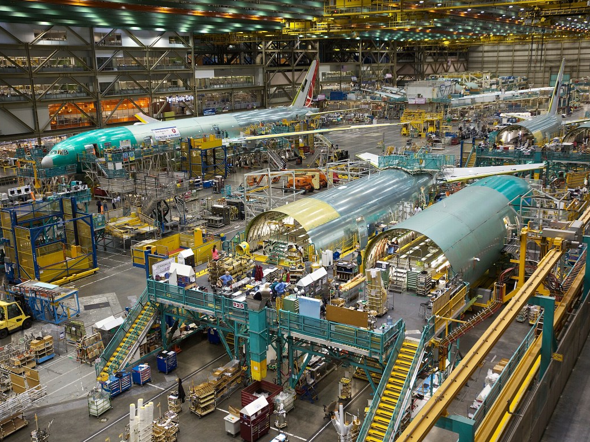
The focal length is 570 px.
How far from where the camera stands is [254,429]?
19.2 metres

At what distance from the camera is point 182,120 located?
61.5 meters

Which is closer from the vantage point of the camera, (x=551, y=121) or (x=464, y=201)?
(x=464, y=201)

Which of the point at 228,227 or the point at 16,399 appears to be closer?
the point at 16,399

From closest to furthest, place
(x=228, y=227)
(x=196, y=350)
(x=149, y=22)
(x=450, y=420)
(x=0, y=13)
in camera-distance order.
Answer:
(x=450, y=420) → (x=196, y=350) → (x=228, y=227) → (x=0, y=13) → (x=149, y=22)

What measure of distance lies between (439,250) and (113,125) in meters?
58.2

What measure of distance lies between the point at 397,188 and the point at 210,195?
20787 mm

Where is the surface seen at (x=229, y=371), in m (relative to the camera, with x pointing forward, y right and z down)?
(22.55, -2.58, 5.96)

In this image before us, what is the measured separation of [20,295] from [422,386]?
21.0 meters

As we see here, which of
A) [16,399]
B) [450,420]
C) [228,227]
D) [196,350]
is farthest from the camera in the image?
[228,227]

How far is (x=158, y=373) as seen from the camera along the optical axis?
24054 millimetres

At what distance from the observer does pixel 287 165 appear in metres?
68.3

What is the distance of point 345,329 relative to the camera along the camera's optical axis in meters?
19.7

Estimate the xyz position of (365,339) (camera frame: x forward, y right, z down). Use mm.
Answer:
(19266, 2403, 4011)

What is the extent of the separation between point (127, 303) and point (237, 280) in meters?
8.27

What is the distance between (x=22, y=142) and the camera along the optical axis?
6972 cm

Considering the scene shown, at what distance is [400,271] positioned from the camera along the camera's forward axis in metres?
24.9

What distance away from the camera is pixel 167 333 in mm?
25757

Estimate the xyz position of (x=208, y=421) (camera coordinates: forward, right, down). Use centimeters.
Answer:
(2060, -312, 724)

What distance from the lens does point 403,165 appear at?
134 feet

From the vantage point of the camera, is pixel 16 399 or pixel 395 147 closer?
pixel 16 399

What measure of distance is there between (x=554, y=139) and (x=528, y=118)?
74.5 ft

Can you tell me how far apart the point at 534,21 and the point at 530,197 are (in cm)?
4708
